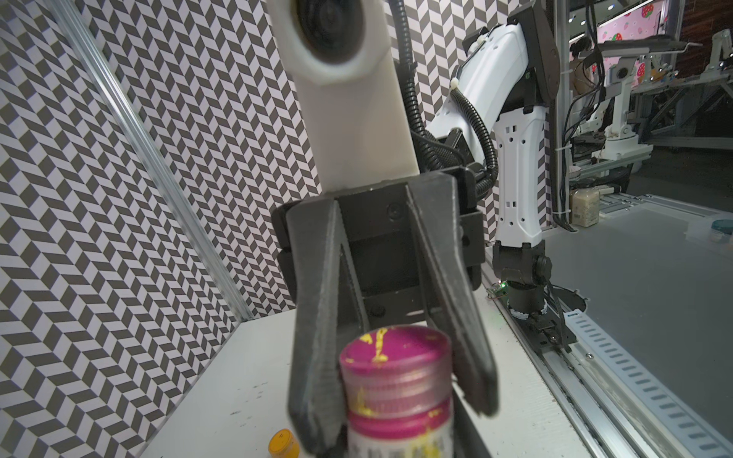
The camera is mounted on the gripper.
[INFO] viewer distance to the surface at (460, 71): 29.7 cm.
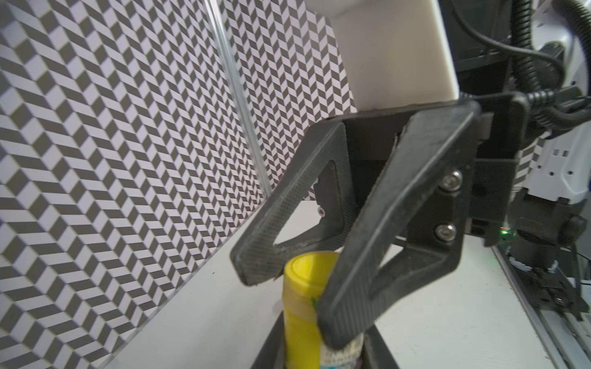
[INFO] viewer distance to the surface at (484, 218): 9.5 cm.
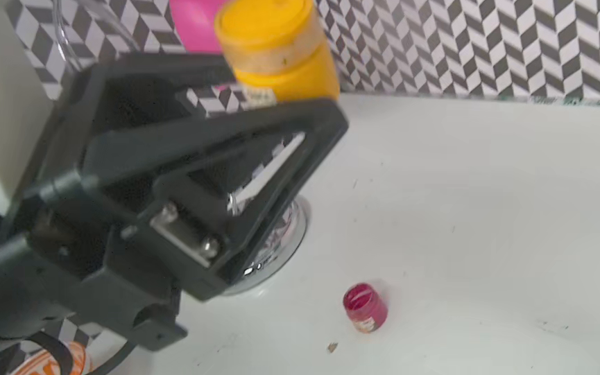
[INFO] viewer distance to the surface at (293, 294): 51.0 cm.
